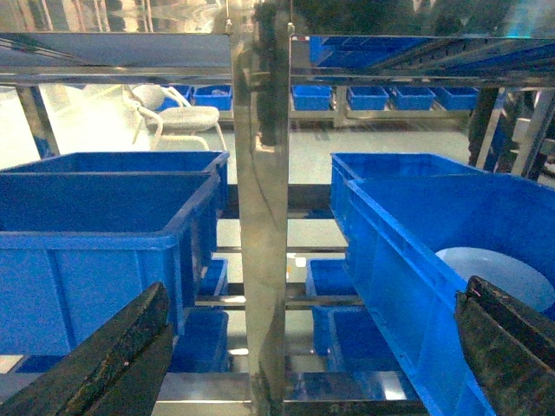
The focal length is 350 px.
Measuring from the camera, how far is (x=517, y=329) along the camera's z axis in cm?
8.0

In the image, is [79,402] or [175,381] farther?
[175,381]

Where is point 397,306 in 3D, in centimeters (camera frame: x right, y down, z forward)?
(13.7, 11.1, 42.9)

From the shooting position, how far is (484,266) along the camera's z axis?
1.915ft

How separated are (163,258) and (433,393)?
0.324 meters

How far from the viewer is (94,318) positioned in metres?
0.421

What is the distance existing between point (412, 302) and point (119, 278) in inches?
13.04

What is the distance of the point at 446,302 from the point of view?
0.324 meters

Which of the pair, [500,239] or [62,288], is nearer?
[62,288]

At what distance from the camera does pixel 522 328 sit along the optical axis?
3.14 inches

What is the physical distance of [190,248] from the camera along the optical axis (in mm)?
503

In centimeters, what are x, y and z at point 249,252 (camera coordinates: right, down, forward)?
(-2.9, 3.0, 28.7)

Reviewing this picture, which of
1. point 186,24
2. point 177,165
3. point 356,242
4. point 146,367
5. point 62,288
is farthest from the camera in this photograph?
point 177,165

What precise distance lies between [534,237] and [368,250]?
0.330 meters

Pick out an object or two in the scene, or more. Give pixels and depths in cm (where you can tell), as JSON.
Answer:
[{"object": "tray", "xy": [502, 274], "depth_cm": 56.8}, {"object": "steel post", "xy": [263, 217]}]

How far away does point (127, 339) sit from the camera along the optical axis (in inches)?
3.20

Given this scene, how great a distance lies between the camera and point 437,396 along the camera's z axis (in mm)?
351
